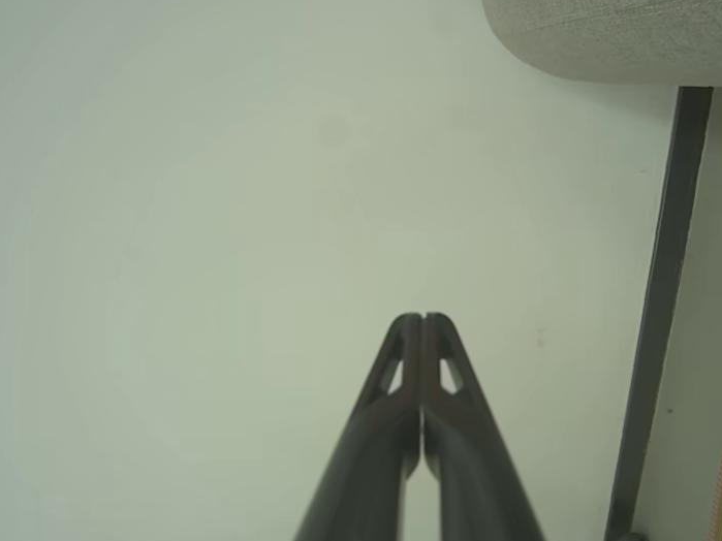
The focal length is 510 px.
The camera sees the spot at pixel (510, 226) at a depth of 64cm.
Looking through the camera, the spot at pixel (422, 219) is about 63cm away.
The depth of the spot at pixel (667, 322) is 68cm.
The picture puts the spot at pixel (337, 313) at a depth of 67cm.
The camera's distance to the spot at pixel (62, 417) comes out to 68cm.
